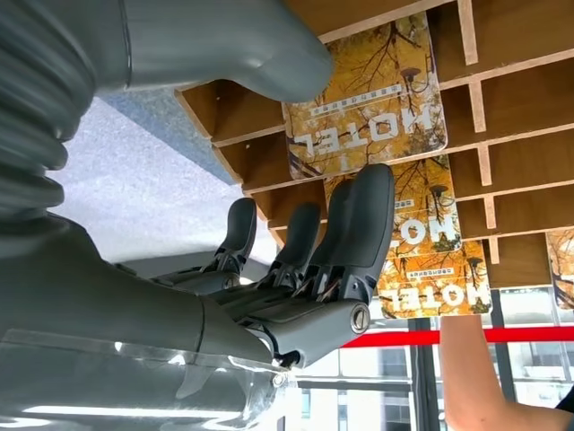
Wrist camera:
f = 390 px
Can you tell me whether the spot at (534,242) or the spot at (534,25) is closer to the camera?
the spot at (534,25)

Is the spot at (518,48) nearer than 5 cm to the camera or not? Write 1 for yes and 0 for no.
0

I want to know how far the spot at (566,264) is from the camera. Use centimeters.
14.9 cm

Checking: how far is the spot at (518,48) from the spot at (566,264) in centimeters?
9.5 cm

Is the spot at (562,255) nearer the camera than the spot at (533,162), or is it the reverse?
the spot at (533,162)

